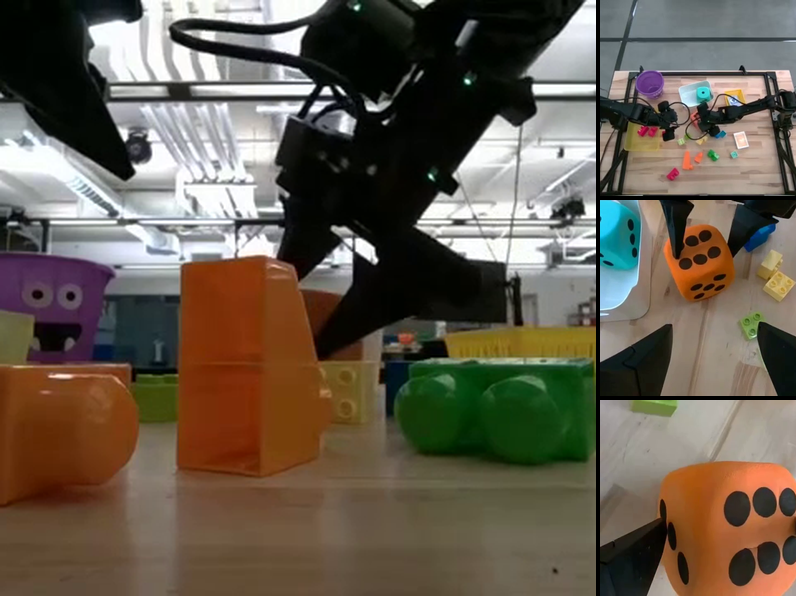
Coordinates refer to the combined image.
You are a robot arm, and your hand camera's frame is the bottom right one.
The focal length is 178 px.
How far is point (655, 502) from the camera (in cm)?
14.2
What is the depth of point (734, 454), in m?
0.19
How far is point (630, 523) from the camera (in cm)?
13.2
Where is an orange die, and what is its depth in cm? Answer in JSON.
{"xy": [728, 525], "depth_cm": 8.1}
